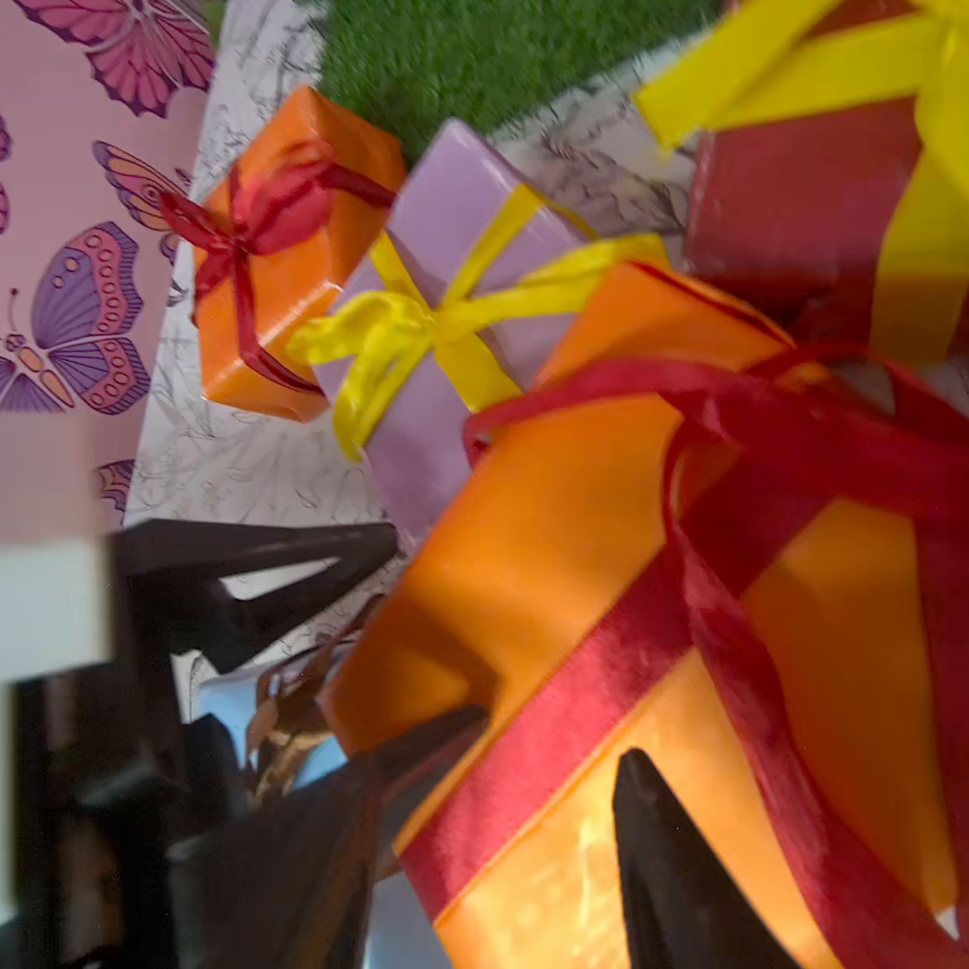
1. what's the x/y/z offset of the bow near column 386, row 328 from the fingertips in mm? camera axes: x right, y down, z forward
(-46, -109, 136)
